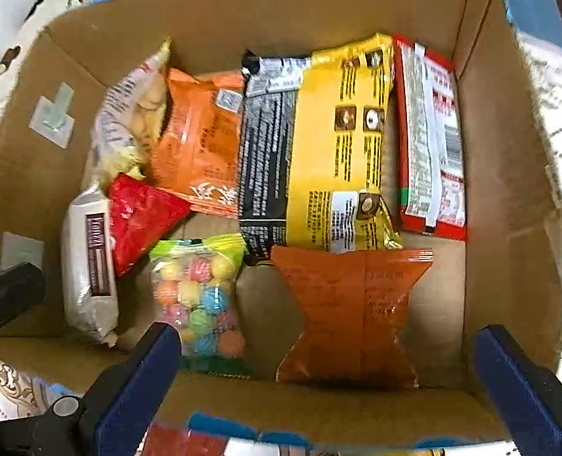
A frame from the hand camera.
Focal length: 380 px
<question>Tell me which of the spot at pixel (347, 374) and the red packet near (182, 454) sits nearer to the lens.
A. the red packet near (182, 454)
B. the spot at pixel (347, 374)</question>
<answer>B</answer>
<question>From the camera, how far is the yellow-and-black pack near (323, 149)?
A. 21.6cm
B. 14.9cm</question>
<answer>A</answer>
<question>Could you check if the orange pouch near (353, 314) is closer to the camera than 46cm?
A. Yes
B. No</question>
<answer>A</answer>
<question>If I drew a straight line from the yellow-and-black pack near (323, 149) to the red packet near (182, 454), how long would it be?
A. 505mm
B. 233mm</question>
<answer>B</answer>
